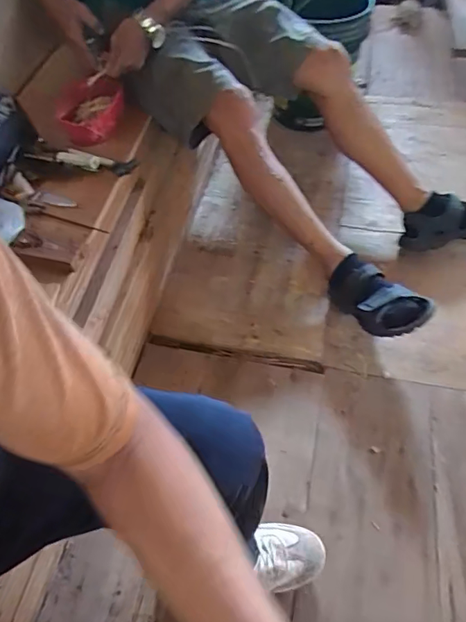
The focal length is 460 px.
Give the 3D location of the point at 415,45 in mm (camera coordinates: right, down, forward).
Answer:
(759, -1102, 1927)

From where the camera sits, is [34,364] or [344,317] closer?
[34,364]

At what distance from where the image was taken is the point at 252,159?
3.316ft

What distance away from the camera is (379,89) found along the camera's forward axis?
1708mm

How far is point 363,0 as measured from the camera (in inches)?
51.30

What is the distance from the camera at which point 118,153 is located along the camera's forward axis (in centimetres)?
98.5

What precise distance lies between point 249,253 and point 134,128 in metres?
0.41

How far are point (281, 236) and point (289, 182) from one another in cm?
24.1

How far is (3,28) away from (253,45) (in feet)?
1.95

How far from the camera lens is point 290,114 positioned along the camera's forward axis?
1523mm

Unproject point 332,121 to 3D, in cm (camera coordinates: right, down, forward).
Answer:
(24.7, -47.1, 115.3)

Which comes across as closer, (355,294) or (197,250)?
(355,294)

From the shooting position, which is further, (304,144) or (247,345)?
(304,144)

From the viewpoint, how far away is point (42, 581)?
71.4cm

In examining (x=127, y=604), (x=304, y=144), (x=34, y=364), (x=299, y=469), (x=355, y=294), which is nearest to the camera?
(x=34, y=364)

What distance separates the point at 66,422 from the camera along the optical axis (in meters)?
0.29

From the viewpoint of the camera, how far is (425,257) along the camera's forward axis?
1.14 m

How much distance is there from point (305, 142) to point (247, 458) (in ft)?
3.87

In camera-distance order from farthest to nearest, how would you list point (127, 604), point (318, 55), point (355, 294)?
point (318, 55), point (355, 294), point (127, 604)

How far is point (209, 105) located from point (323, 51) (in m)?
0.34

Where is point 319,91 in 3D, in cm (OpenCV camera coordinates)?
(20.5, -52.2, 110.2)

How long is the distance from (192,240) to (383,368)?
613 mm

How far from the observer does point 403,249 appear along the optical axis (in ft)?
3.80
